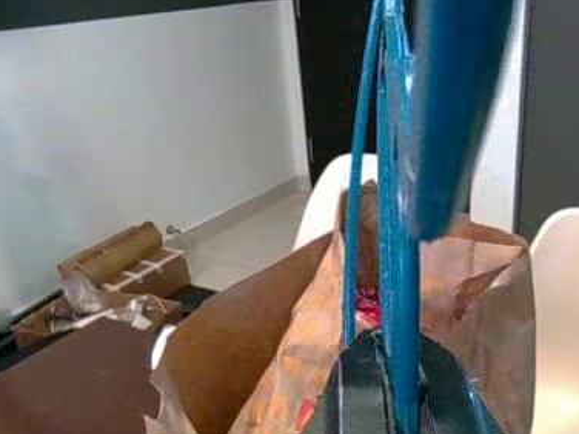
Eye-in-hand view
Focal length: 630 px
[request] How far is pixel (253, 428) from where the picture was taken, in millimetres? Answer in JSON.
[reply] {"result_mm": 266}
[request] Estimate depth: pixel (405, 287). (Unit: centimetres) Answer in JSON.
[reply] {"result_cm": 8.0}
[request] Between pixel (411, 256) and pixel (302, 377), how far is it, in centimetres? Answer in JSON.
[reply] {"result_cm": 18.8}
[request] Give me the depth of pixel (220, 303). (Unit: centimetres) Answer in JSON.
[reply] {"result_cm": 31.2}
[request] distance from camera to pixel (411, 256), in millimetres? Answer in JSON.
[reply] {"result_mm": 78}
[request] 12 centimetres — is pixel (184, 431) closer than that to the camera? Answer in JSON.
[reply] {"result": false}
